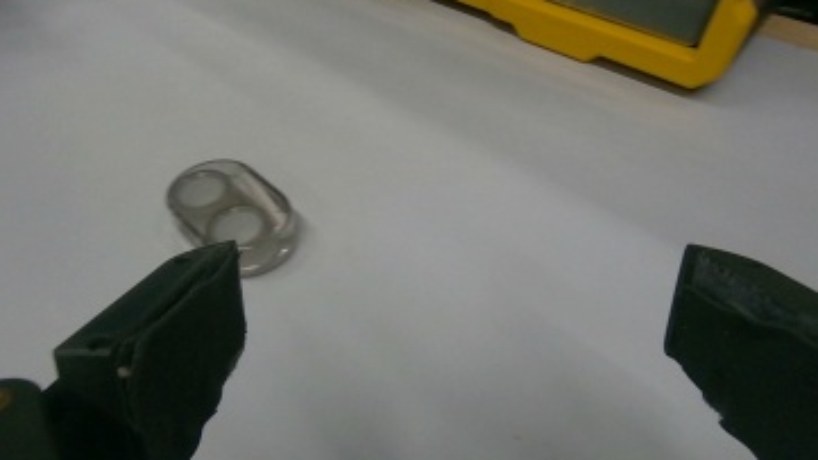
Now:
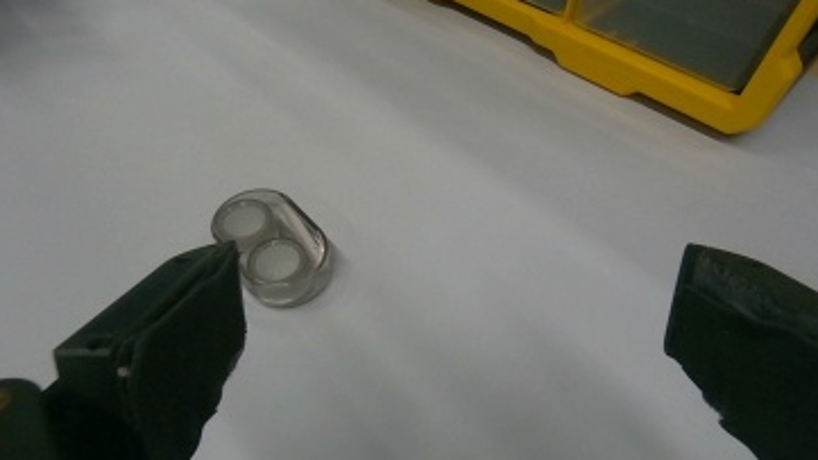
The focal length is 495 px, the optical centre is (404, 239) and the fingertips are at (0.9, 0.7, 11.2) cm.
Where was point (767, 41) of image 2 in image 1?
out of view
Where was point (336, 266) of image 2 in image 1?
[301, 233]
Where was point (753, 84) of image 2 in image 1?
[709, 35]
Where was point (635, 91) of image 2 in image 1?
[597, 56]
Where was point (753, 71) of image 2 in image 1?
[708, 21]
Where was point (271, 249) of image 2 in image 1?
[232, 216]
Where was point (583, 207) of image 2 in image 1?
[555, 165]
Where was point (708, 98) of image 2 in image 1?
[668, 53]
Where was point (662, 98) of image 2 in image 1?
[624, 59]
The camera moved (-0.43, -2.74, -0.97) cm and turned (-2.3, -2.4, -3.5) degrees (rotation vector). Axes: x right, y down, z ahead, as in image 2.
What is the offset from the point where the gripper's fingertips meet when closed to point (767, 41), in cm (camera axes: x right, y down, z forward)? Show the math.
In image 1: out of view, so can't triangulate
Depth ≈ 25.8 cm
Right of the camera ≈ 19.1 cm
Down from the camera ≈ -10.4 cm
From the fingertips = (right, down, depth) - fingertips = (19.1, -10.4, 25.8) - (0.9, 0.7, 11.2) = (18.2, -11.1, 14.6) cm
If I closed now, would that point be between the fingertips? no
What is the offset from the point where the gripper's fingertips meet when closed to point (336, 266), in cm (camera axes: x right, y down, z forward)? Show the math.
In image 1: (301, 233)
Lens distortion: small
Corrected for the turn = (301, 233) rotated by (2.3, 2.4, 3.5) degrees = (323, 208)
Disparity in y = 208 - 266 = -58 px
Pixels from centre = 208 - 239 = -31 px
Depth = (focal length · move down - pixels from centre · move ahead) / disparity = (495 · (-2.74) - (-31) · (-0.97)) / (-58) = (-1356.3 - 30.07) / (-58) = -1386.37 / (-58) = 23.9 cm
Right of the camera = (x - centre x) · depth / focal length = (336 - 404) · 23.9 / 495 = -3.3 cm
Down from the camera = (y - centre y) · depth / focal length = (266 - 239) · 23.9 / 495 = 1.3 cm
From the fingertips = (right, down, depth) - fingertips = (-3.3, 1.3, 23.9) - (0.9, 0.7, 11.2) = (-4.2, 0.6, 12.7) cm
If I closed now, would that point be between the fingertips? no
